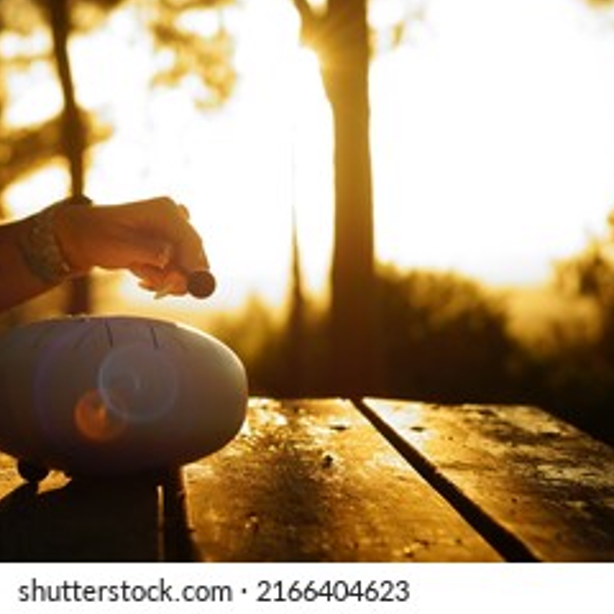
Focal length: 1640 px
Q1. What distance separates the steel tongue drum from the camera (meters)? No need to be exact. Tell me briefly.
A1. Around 1.2 meters.

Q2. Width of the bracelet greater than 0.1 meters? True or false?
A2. False

